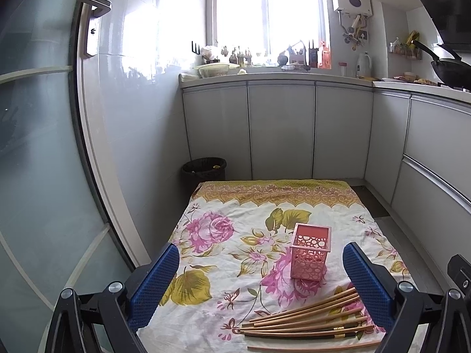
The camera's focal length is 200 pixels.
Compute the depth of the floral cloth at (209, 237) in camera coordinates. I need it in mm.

540

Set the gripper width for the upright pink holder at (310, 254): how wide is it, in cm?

7.1

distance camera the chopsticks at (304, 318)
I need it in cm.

32.0

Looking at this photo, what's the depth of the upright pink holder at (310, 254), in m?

0.368

